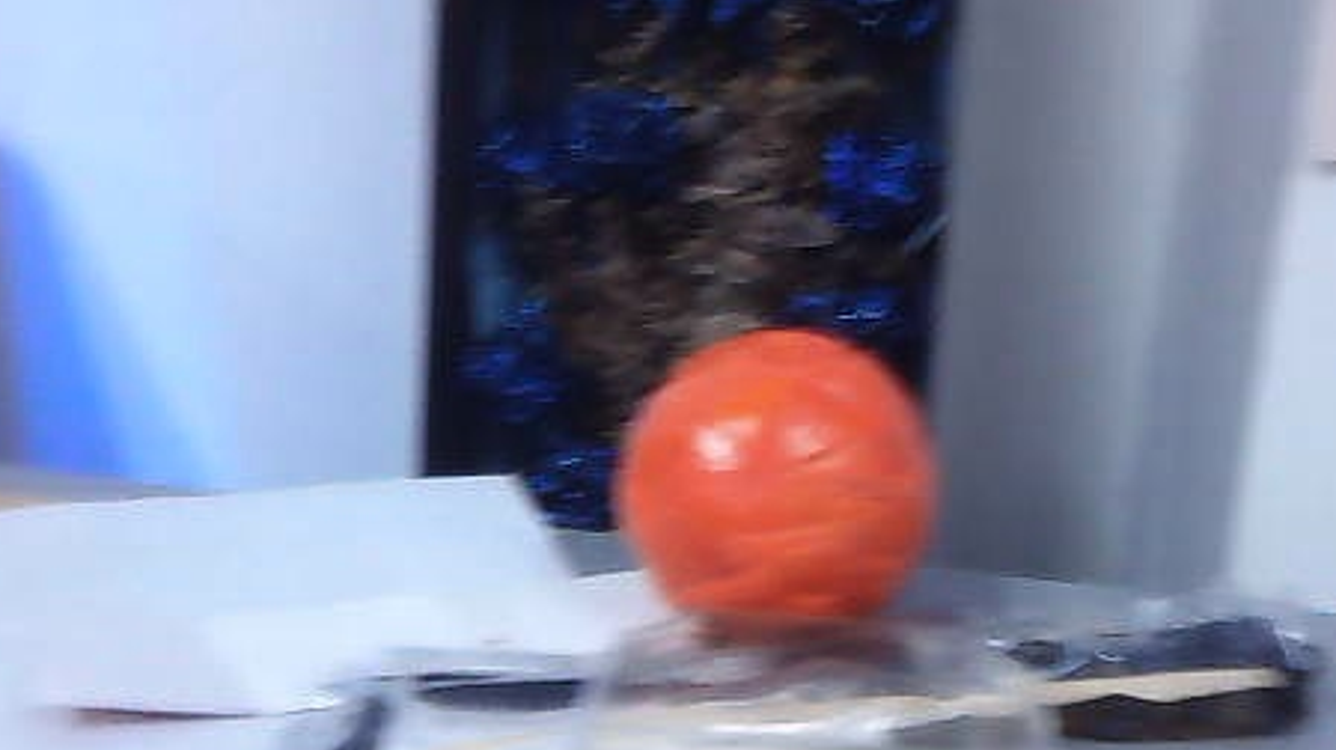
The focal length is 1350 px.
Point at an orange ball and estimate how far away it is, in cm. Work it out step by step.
Pixel: (778, 462)
Endpoints: (620, 473), (935, 473)
Apparent size = 935 - 620 = 315 px
True size ≈ 7.6 cm
Distance from the camera = focal length * true size / apparent size = 1350 * 7.6 / 315 = 32.6 cm
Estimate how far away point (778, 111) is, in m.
0.578
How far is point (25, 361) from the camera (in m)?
0.742
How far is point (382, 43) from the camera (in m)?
0.676
